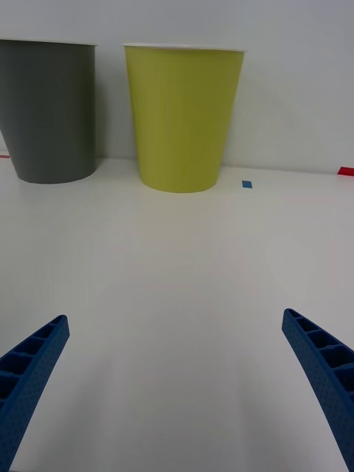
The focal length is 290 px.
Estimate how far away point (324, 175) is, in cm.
67.0
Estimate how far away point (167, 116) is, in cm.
46.5
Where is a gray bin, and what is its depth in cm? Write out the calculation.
Pixel: (49, 110)
Endpoints: (48, 42), (48, 184)
Size in pixels = 184 − 42 = 142 px
Real size ≈ 23.3 cm
Distance = focal length × real size ÷ size in pixels = 290 × 23.3 ÷ 142 = 47.6 cm
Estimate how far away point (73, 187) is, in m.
0.54
